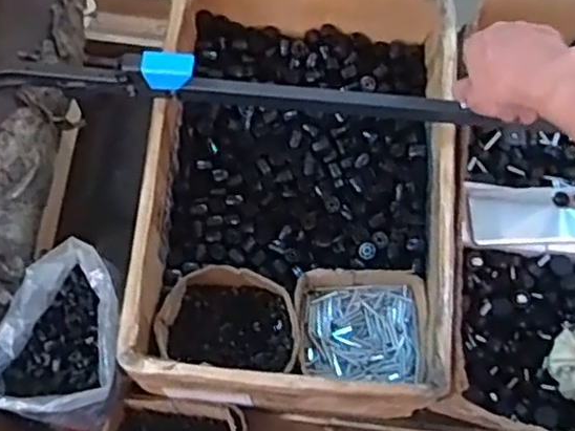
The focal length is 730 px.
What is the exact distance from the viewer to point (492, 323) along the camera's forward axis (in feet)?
2.927

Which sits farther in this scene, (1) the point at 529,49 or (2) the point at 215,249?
(2) the point at 215,249

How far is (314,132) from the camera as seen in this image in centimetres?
98.4

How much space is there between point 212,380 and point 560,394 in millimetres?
415

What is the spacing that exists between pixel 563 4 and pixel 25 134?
2.256 ft

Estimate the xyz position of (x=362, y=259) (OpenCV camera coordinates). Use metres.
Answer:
(0.093, 0.055, 0.899)

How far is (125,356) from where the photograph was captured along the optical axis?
0.741 meters

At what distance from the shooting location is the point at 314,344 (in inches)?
34.69

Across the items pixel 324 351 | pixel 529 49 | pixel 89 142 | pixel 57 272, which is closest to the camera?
pixel 529 49

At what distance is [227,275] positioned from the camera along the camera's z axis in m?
0.886

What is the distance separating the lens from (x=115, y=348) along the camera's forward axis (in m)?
0.750

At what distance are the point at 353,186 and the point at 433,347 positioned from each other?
268 millimetres

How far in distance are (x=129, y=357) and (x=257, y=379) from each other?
0.133 meters

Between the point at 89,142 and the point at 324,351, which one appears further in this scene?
the point at 89,142

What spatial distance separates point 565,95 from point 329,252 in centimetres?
40.3

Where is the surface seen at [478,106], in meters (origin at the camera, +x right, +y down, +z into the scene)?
(0.179, -0.101, 0.683)

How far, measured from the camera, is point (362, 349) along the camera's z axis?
0.877 meters

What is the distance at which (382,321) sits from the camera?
89.5 cm

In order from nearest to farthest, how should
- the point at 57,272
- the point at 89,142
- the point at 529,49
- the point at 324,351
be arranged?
the point at 529,49 < the point at 57,272 < the point at 324,351 < the point at 89,142

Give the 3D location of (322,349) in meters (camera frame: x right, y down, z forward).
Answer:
(0.043, 0.163, 0.879)

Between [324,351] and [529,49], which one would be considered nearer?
[529,49]

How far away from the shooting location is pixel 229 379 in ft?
2.445

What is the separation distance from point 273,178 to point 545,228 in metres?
0.356
